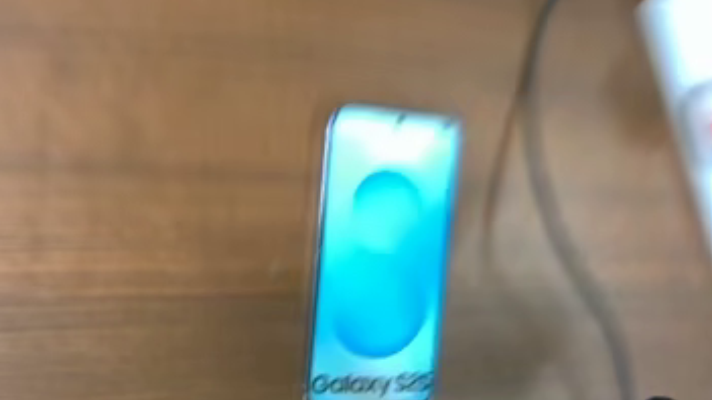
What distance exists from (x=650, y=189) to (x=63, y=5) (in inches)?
13.37

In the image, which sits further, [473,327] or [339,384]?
[473,327]

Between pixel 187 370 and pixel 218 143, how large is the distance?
106mm

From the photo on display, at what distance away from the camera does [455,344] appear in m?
0.358

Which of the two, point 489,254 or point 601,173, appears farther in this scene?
point 601,173

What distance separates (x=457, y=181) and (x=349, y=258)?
7.5 centimetres

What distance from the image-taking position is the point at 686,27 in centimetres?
37.7

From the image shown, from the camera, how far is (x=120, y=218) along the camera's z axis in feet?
0.937

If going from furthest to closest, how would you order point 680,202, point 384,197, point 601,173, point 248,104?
point 680,202, point 601,173, point 384,197, point 248,104

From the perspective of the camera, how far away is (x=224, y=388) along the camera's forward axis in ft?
1.011

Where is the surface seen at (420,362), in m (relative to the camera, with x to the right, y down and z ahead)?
(0.033, 0.083, 0.339)

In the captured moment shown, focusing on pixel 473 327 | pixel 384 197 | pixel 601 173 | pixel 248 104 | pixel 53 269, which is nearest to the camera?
pixel 53 269

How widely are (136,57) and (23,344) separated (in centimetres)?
13.2

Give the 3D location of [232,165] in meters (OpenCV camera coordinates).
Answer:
(-0.058, -0.016, 0.304)

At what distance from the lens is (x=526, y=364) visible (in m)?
0.377

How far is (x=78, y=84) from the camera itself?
0.904ft

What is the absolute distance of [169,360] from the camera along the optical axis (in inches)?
11.71

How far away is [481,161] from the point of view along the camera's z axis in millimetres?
358

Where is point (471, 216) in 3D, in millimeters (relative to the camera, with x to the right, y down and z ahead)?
(62, 9, 358)

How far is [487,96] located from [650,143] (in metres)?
0.119

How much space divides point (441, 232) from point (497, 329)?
0.233 feet

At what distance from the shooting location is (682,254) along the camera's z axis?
0.421 meters
